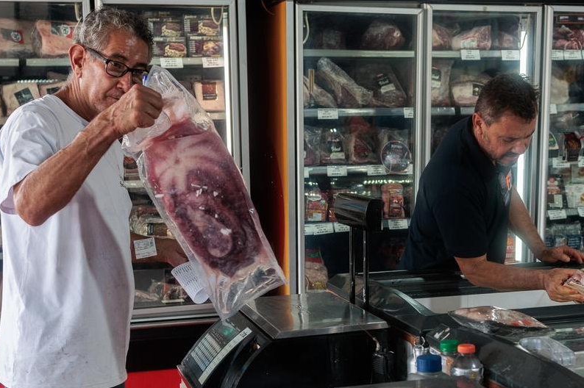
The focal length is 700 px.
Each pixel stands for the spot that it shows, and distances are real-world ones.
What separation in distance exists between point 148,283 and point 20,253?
205cm

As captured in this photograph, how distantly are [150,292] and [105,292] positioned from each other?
196 cm

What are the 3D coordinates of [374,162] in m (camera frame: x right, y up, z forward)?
(0.47, 0.19, 4.03)

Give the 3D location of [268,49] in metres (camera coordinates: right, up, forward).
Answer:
(-0.13, 0.81, 3.90)

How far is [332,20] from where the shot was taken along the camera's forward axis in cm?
399

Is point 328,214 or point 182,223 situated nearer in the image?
point 182,223

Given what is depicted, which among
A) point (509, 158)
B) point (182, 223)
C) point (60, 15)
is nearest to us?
point (182, 223)

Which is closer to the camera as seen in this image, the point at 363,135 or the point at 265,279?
the point at 265,279

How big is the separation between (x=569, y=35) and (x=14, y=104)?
3.14 metres

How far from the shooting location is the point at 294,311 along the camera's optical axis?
71.2 inches

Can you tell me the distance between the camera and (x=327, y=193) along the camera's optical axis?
4052 millimetres

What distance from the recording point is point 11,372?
1.75 meters

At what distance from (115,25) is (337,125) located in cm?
244

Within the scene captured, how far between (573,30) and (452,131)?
2026 millimetres

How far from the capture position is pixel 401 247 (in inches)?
166

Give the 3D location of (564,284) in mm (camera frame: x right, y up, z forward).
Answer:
(790, -261, 2012)

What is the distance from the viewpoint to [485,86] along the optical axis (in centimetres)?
253

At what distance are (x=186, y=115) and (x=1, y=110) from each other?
7.13ft

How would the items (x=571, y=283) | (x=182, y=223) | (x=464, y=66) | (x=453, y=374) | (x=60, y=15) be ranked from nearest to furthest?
(x=453, y=374)
(x=182, y=223)
(x=571, y=283)
(x=60, y=15)
(x=464, y=66)

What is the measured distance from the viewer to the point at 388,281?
2.11 meters

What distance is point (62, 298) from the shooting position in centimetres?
175

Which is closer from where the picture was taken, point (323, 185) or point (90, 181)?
point (90, 181)

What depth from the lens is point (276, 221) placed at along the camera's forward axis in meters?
3.89
